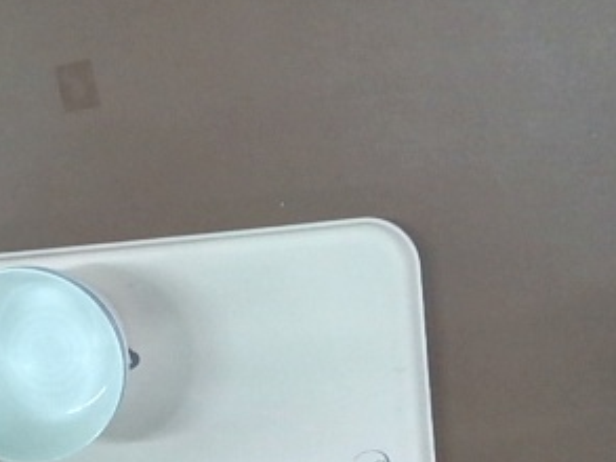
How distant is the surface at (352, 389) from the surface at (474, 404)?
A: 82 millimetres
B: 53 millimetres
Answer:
A
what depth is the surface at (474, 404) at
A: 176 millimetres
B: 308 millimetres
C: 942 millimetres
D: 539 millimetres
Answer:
D
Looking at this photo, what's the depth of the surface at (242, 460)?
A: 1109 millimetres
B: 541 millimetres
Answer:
B
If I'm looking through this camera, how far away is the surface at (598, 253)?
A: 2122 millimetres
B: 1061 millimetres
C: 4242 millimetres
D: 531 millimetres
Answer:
D
